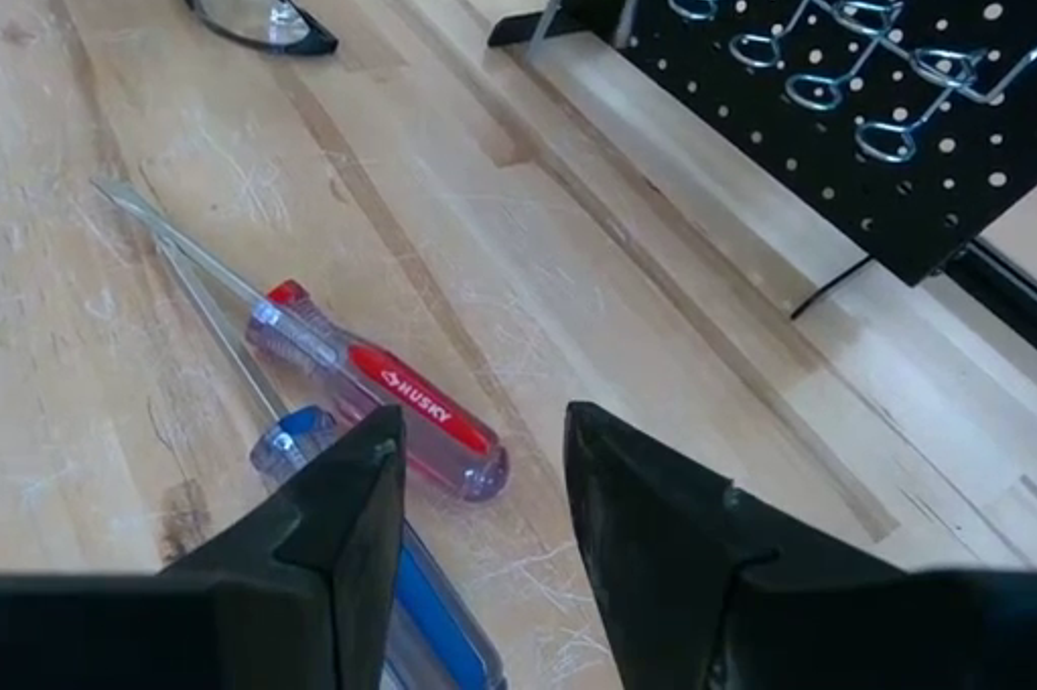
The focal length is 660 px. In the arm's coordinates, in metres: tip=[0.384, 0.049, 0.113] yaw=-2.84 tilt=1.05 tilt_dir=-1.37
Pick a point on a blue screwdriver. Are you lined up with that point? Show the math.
Blue screwdriver: at (435, 605)
Where the gripper would land if it went straight down: (395, 629)
Error right in the picture ≈ 0.010 m
Error up in the picture ≈ 0.003 m
Picture right, in the arm's axes = (cos(yaw), sin(yaw)) = (cos(-2.84), sin(-2.84)) = (-0.955, -0.297)
Picture up, in the arm's axes = (-sin(yaw), cos(yaw)) = (0.297, -0.955)
Move = error right · picture right + error up · picture up = 0.010 · (-0.955, -0.297) + 0.003 · (0.297, -0.955) = (-0.009, -0.006) m
Target = tip + move = (0.384, 0.049) + (-0.009, -0.006) = (0.375, 0.043) m
Length of the move = √((-0.009)² + (-0.006)²) = 0.011 m
Lined up (within 0.02 m)? 0.011 < 0.02, so yes
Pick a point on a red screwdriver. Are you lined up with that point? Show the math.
Red screwdriver: at (372, 390)
Where the gripper would land if it went straight down: (395, 629)
Error right in the picture ≈ -0.013 m
Error up in the picture ≈ 0.072 m
Picture right, in the arm's axes = (cos(yaw), sin(yaw)) = (cos(-2.84), sin(-2.84)) = (-0.955, -0.297)
Picture up, in the arm's axes = (-sin(yaw), cos(yaw)) = (0.297, -0.955)
Move = error right · picture right + error up · picture up = -0.013 · (-0.955, -0.297) + 0.072 · (0.297, -0.955) = (0.034, -0.065) m
Target = tip + move = (0.384, 0.049) + (0.034, -0.065) = (0.418, -0.016) m
Length of the move = √(0.034² + (-0.065)²) = 0.073 m
Lined up (within 0.02 m)? 0.073 ≥ 0.02, so no
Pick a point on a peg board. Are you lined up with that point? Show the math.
Peg board: at (918, 100)
Where the gripper would land if it went straight down: (395, 629)
Error right in the picture ≈ 0.228 m
Error up in the picture ≈ 0.216 m
Picture right, in the arm's axes = (cos(yaw), sin(yaw)) = (cos(-2.84), sin(-2.84)) = (-0.955, -0.297)
Picture up, in the arm's axes = (-sin(yaw), cos(yaw)) = (0.297, -0.955)
Move = error right · picture right + error up · picture up = 0.228 · (-0.955, -0.297) + 0.216 · (0.297, -0.955) = (-0.154, -0.274) m
Target = tip + move = (0.384, 0.049) + (-0.154, -0.274) = (0.230, -0.225) m
Length of the move = √((-0.154)² + (-0.274)²) = 0.314 m
Lined up (within 0.02 m)? 0.314 ≥ 0.02, so no
